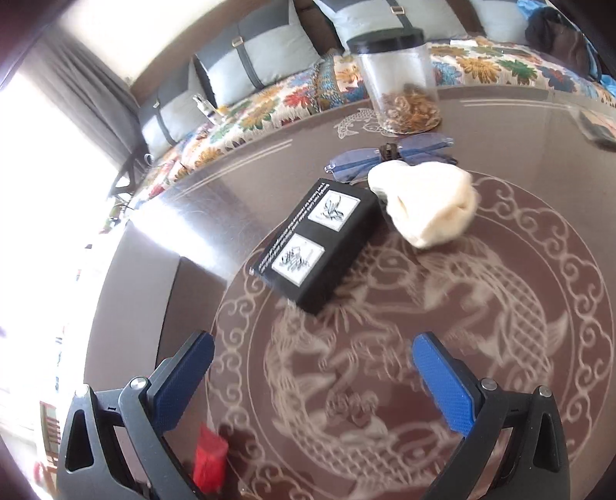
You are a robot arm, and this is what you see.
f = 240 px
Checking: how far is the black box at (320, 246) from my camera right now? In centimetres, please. 16.4 centimetres
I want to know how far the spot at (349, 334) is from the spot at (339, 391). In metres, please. 0.042 metres
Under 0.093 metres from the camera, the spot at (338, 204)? no
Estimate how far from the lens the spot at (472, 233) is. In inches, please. 6.0 inches
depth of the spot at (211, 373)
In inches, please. 7.8 inches
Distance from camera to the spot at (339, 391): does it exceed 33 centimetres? no
